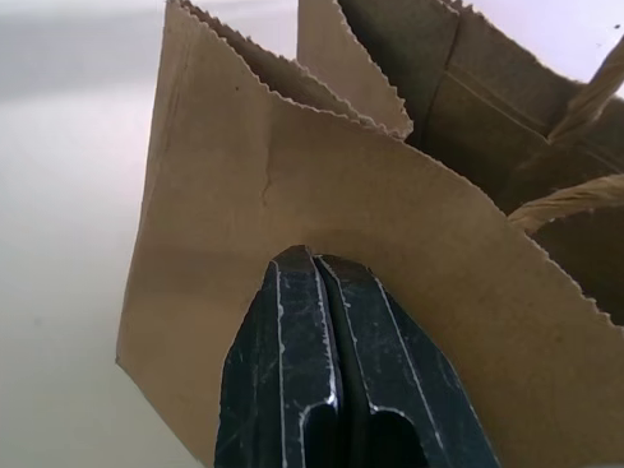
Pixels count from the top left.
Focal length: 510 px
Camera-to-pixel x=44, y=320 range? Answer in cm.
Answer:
18.1 centimetres
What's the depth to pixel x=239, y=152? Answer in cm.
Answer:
10.0 centimetres
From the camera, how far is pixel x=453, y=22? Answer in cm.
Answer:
10.5 centimetres
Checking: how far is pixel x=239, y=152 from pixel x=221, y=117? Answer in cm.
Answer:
0.8 centimetres
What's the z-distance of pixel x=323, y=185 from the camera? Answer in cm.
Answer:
9.4 centimetres
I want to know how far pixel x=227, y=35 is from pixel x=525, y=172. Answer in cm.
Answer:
7.0 centimetres
